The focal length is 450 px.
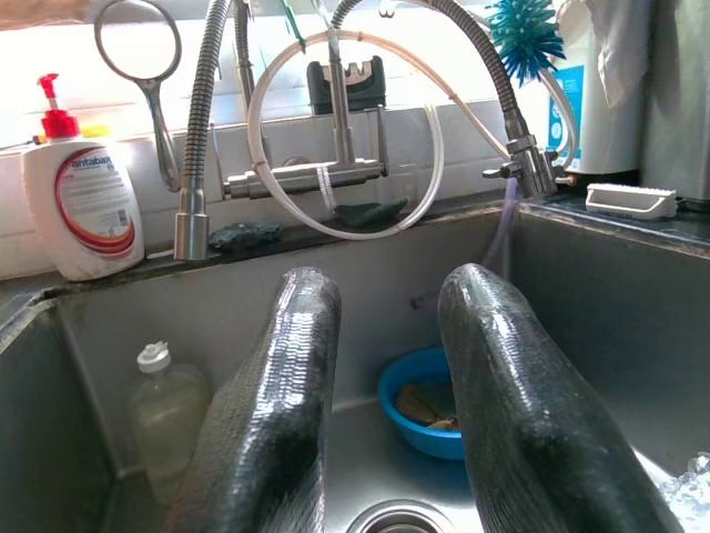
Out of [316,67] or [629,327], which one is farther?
[316,67]

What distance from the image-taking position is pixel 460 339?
86 millimetres

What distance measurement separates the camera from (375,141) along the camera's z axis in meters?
0.516

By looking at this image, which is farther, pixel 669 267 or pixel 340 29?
pixel 340 29

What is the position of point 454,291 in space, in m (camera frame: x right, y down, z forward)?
(0.020, 0.006, 0.094)

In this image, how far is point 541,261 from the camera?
509 millimetres

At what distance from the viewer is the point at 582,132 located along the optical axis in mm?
501

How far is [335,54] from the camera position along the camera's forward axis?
463 millimetres

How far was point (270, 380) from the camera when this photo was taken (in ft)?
0.202

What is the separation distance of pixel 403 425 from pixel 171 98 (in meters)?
0.424

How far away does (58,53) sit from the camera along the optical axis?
1.525 ft

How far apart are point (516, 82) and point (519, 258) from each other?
0.219 metres

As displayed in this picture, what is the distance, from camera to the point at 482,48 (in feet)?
1.229

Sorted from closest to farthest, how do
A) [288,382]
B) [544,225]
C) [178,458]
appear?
[288,382]
[178,458]
[544,225]

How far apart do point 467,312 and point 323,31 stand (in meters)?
0.446

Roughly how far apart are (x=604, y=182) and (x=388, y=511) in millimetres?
424

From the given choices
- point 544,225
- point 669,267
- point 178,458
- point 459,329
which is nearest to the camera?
point 459,329

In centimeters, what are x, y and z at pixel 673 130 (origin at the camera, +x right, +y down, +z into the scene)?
(31.0, -13.1, 43.3)

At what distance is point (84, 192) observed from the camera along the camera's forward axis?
1.355 ft

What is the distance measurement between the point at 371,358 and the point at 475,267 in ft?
1.524

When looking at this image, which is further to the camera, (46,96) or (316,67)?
(316,67)

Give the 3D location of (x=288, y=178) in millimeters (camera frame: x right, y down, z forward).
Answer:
(-74, -92, 476)

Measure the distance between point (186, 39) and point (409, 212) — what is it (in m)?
0.306
